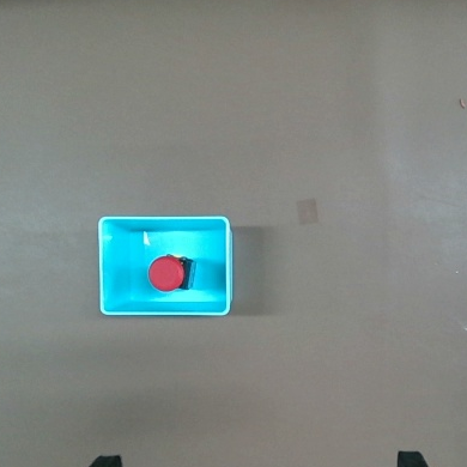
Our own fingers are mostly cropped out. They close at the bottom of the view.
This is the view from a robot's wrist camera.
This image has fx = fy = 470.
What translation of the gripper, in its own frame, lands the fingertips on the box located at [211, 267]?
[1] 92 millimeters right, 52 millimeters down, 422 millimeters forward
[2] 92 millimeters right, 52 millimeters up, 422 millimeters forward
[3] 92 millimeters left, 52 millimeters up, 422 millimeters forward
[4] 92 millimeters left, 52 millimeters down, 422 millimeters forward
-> 3
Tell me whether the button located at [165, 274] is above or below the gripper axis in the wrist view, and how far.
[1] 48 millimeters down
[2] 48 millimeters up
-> 2
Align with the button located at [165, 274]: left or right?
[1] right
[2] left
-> 2
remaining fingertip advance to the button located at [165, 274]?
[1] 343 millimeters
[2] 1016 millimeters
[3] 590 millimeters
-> 1
